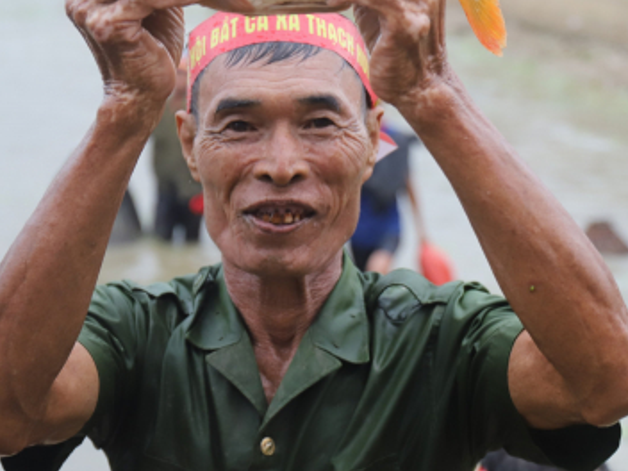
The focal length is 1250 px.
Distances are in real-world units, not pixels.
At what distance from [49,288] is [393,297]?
2.30ft

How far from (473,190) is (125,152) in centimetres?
56

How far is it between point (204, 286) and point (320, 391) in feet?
1.07

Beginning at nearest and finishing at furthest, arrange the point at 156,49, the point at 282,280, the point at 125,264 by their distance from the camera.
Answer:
the point at 156,49, the point at 282,280, the point at 125,264

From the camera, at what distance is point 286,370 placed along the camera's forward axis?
2.28 meters

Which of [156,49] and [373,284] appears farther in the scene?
[373,284]

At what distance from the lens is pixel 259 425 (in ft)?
7.31

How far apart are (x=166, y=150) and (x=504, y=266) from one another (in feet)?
20.5

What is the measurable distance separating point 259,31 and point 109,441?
2.64 ft

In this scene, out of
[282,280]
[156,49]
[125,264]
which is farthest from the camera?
[125,264]

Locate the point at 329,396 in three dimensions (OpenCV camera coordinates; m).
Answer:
(0.03, 0.29, 2.25)

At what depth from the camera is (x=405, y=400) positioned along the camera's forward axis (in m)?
2.27

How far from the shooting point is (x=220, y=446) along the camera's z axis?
88.0 inches

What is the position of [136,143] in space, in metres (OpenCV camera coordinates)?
(-0.28, -0.15, 2.02)

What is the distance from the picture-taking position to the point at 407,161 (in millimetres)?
6379

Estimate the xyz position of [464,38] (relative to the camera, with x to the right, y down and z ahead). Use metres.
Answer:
(2.54, -3.33, 20.94)

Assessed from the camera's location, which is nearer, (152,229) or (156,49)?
(156,49)

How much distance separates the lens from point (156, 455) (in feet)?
7.39

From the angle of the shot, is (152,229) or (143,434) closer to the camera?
(143,434)

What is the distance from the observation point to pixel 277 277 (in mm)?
2260

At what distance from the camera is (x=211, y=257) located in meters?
9.02

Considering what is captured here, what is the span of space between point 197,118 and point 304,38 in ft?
0.83

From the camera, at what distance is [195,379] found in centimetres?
229
